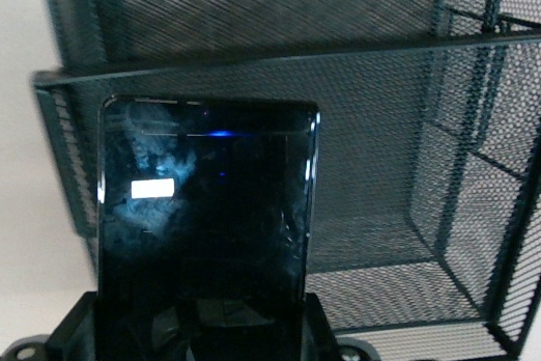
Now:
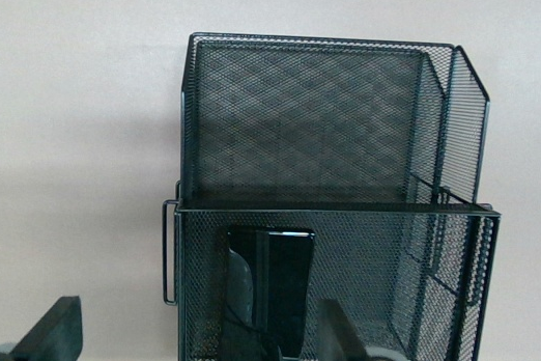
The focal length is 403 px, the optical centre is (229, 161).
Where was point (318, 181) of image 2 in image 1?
[305, 32]
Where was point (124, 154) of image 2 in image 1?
[7, 20]
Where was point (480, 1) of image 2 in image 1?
out of view
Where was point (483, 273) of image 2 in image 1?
out of view
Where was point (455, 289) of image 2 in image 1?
[520, 171]
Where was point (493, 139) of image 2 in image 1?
out of view
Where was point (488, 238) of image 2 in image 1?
out of view
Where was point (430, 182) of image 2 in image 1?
[478, 10]
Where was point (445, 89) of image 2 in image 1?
out of view
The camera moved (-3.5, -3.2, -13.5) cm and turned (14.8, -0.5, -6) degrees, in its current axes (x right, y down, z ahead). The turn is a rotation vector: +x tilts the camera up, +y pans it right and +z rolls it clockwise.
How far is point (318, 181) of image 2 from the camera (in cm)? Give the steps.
Match in image 1: (305, 32)
Lens distortion: small
Corrected for the turn = (305, 32) rotated by (-14.8, 0.5, 6) degrees = (312, 148)
Parallax in y = 148 − 181 = -33 px
Pixels from centre = 148 − 161 = -13 px
Depth = (focal length × move down − pixels from centre × move ahead) / parallax = (403 × (-3.2) − (-13) × (-13.5)) / (-33) = (-1289.6 − 175.5) / (-33) = -1465.1 / (-33) = 44.4 cm
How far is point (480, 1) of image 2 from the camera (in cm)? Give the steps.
Match in image 1: out of view, so can't triangulate
Depth ≈ 42.3 cm
